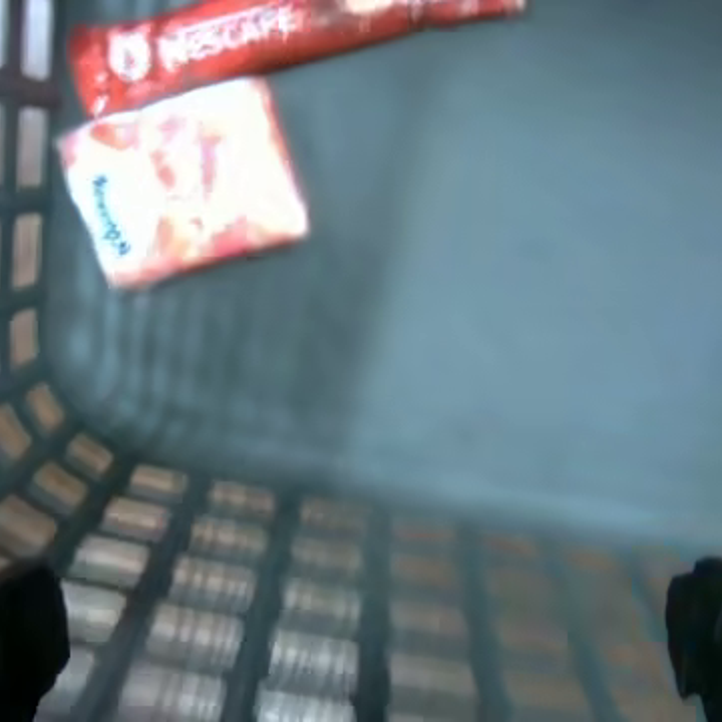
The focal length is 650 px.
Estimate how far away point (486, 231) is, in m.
0.248
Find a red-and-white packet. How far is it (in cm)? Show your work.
Location: (177, 167)
Endpoints: (80, 214), (286, 153)
Span in pixels = √((286 - 80)² + (214 - 153)²) = 215 px
Real span ≈ 7.3 cm
Distance = focal length × real span / span in pixels = 650 × 7.3 / 215 = 22.1 cm
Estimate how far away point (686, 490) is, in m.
0.276
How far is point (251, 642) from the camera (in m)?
0.192
